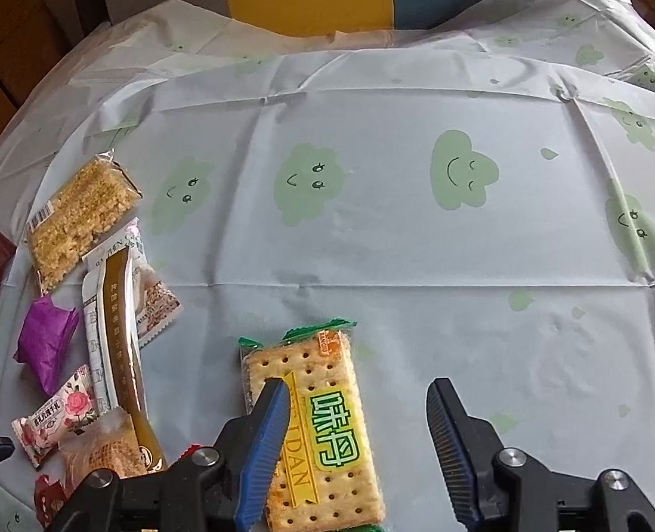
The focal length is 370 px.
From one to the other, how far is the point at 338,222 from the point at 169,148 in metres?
0.165

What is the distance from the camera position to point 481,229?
19.3cm

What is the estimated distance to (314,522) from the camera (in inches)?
4.73

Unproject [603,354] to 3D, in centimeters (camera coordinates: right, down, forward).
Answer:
(14.2, 4.4, 14.6)

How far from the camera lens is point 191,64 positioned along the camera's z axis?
0.474m

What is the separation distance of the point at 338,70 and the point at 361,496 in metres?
0.307

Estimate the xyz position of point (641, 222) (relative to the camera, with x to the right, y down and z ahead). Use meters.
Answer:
(0.204, -0.033, 0.174)

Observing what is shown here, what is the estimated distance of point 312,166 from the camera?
0.236 meters

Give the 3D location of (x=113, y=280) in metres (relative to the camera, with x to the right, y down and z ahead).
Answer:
(-0.130, 0.007, 0.195)

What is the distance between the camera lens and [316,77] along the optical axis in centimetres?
28.4

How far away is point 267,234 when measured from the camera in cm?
21.4

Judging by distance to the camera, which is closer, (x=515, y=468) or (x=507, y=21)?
(x=515, y=468)

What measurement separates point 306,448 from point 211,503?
79mm

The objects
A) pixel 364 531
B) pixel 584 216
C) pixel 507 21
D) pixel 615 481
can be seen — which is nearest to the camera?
pixel 615 481

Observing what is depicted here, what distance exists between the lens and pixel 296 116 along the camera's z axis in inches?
10.32

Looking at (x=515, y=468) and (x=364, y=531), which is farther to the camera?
(x=364, y=531)

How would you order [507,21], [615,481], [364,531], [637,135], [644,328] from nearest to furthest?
[615,481] → [364,531] → [644,328] → [637,135] → [507,21]

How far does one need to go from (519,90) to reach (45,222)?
0.397m

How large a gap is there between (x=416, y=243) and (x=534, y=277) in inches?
2.68

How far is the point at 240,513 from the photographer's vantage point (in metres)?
0.061

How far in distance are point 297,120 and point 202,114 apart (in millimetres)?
91

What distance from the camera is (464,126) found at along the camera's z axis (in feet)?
0.767

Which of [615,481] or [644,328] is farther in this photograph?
[644,328]
